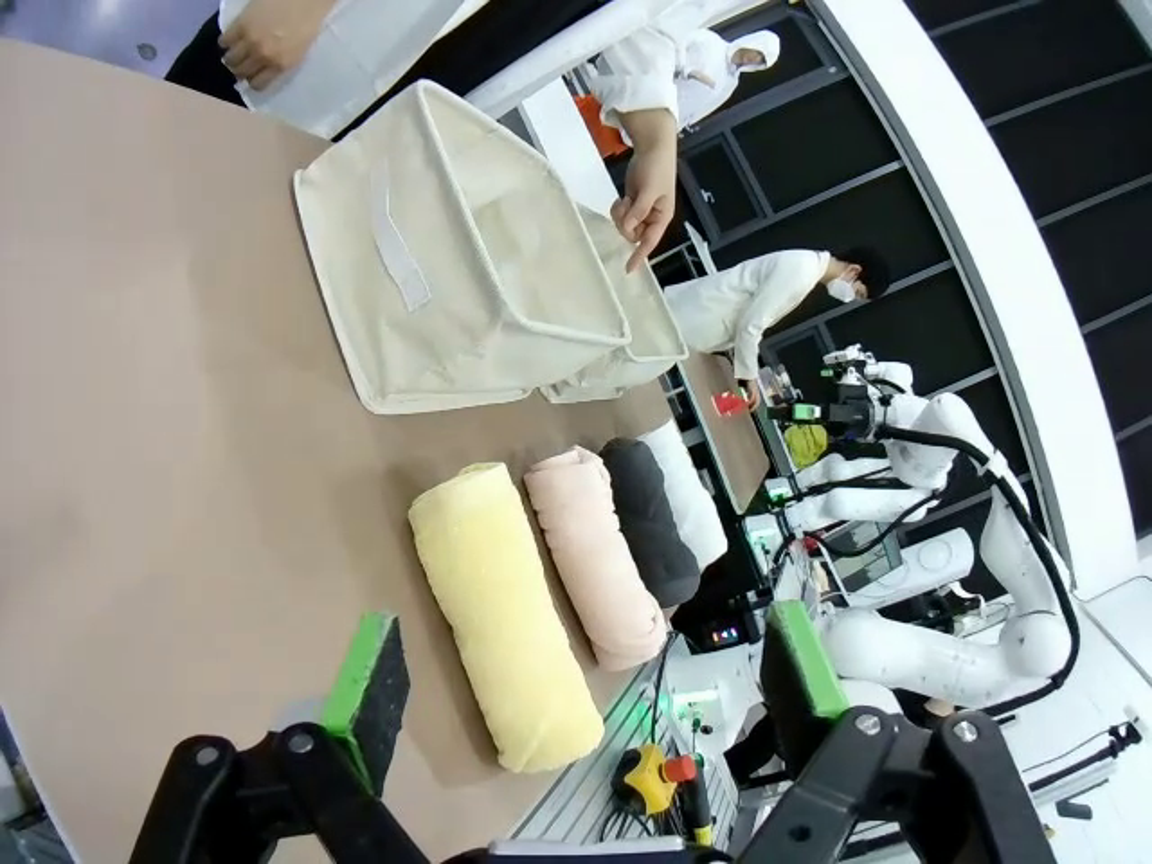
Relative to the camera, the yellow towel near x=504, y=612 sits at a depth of 424 millimeters.
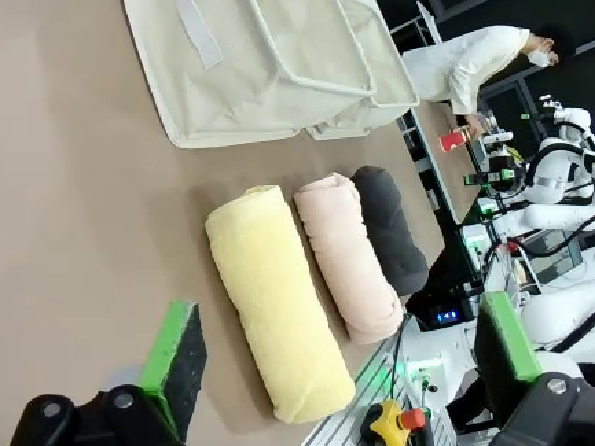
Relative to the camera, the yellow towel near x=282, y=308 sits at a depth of 423 millimeters.
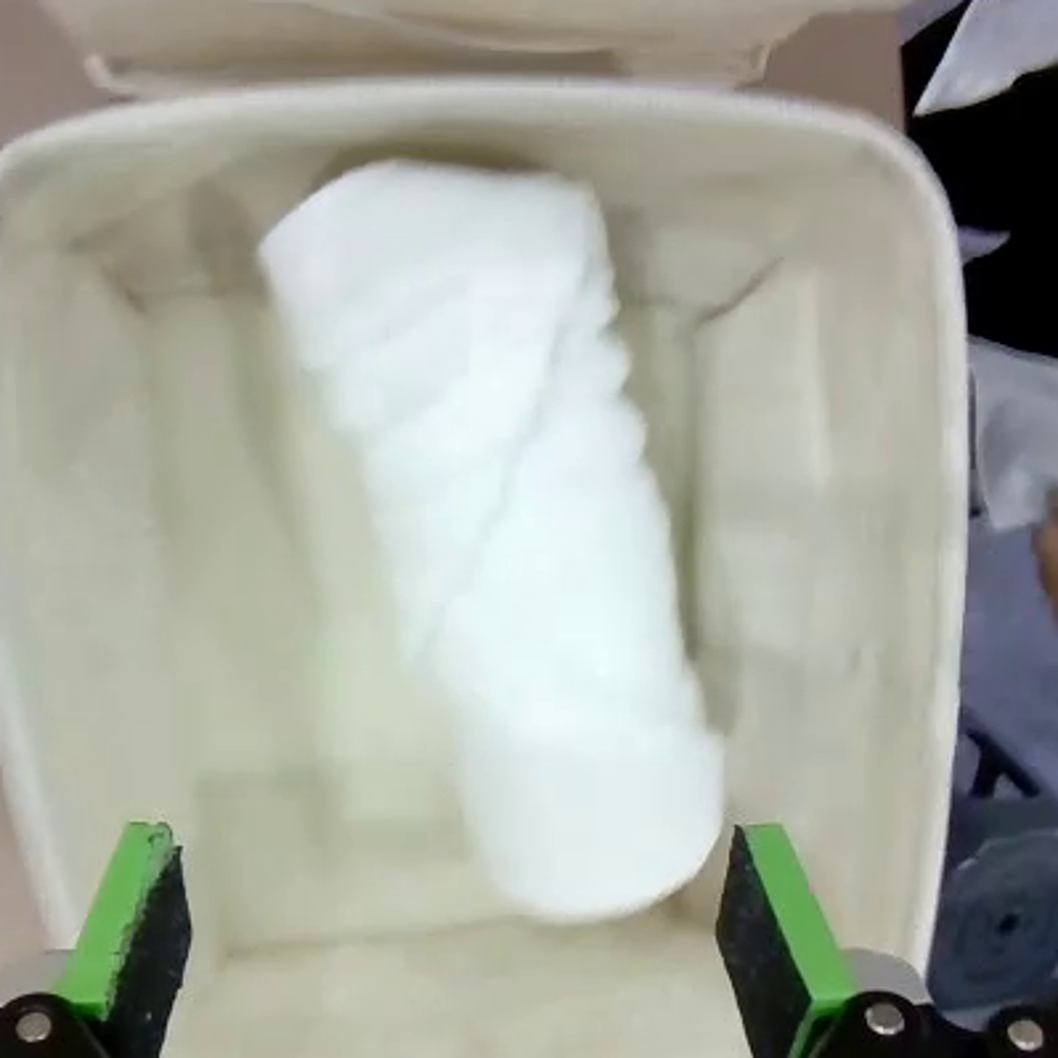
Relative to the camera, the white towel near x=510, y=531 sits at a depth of 227 millimeters.
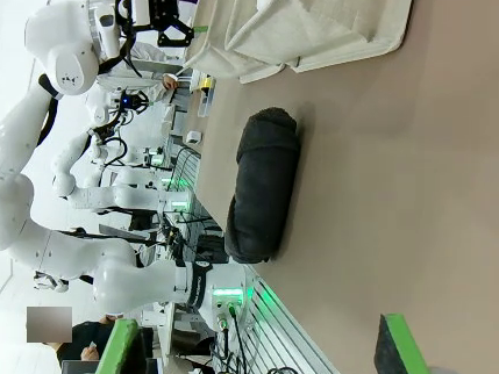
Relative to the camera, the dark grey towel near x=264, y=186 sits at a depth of 545 millimeters.
